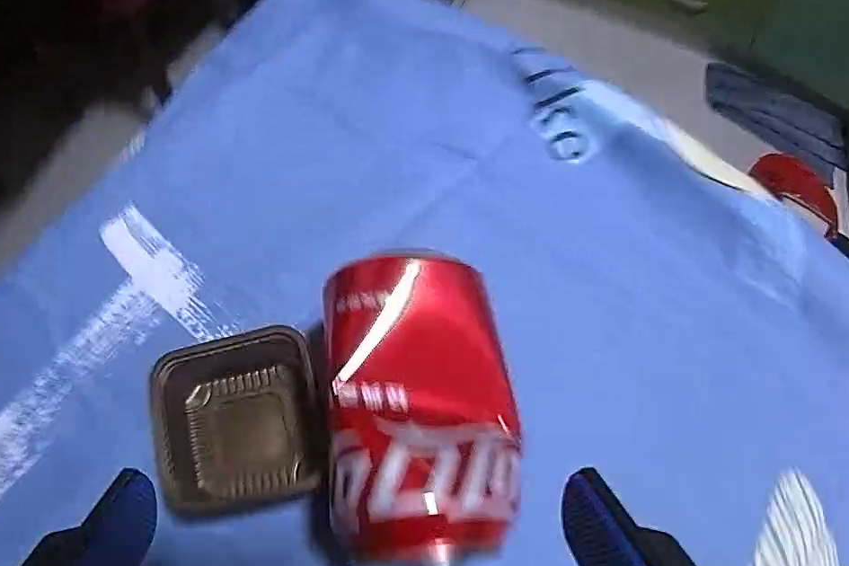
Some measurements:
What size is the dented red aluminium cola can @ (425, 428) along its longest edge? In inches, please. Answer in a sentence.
From one end to the other, the dented red aluminium cola can @ (425, 428) is roughly 4.0 in.
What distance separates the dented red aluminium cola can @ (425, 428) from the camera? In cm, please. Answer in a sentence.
The camera is separated from the dented red aluminium cola can @ (425, 428) by 16.5 cm.
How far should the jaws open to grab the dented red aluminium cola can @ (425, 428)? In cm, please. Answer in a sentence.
For the dented red aluminium cola can @ (425, 428), the width is 6.2 cm.
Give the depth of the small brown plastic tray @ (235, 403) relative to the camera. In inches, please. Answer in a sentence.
The small brown plastic tray @ (235, 403) sits 8.8 in from the camera.
